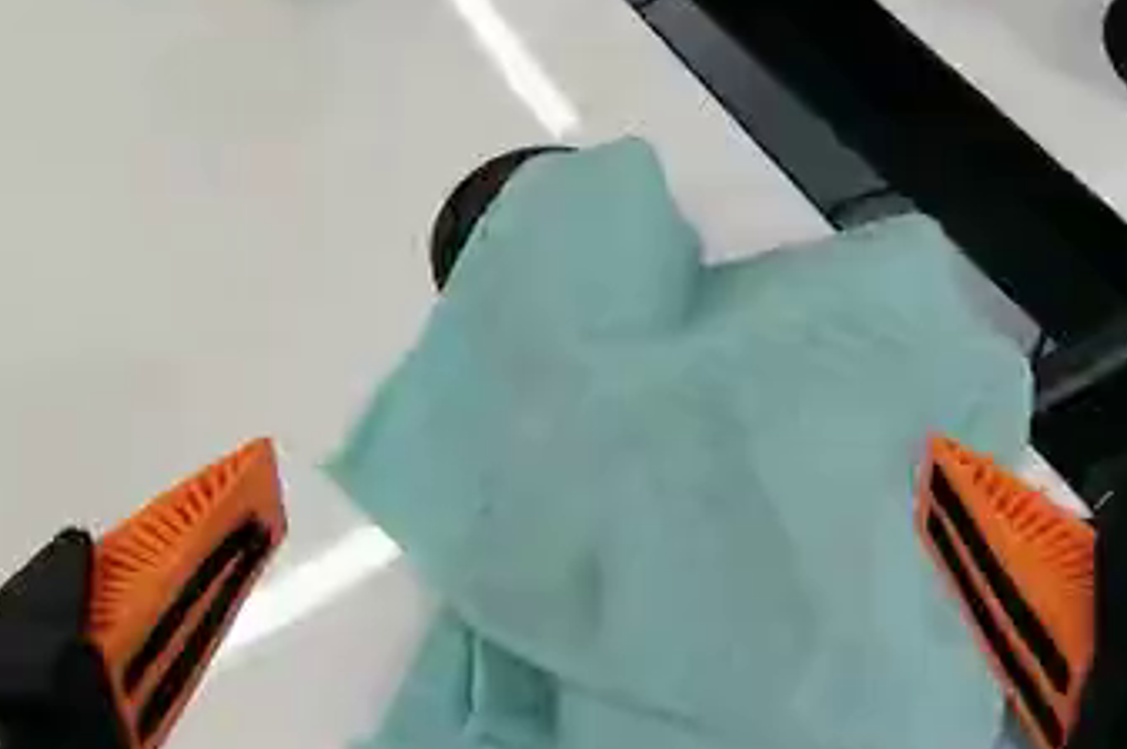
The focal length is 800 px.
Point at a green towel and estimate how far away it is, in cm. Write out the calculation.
Position in the image: (643, 459)
Edge pixels: (402, 364), (994, 723)
Size in the image = sqrt((994 - 402)^2 + (723 - 364)^2) = 692 px
Real size ≈ 20.3 cm
Distance = focal length * real size / size in the image = 800 * 20.3 / 692 = 23.5 cm
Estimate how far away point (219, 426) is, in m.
0.279
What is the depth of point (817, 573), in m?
0.223
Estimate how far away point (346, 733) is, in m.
0.238
